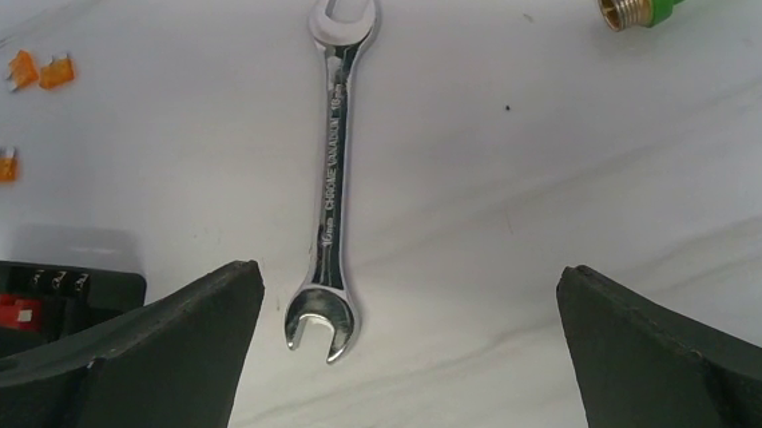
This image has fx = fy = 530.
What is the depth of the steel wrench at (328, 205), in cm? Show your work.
Actual size ≈ 13.8 cm
Edge pixels: (322, 322), (340, 23)
Size in pixels = sqrt((340 - 322)^2 + (322 - 23)^2) = 300 px
Depth = focal length * actual size / size in pixels = 530 * 13.8 / 300 = 24.4 cm
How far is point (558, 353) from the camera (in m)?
0.207
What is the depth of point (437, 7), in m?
0.245
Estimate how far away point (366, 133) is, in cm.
24.0
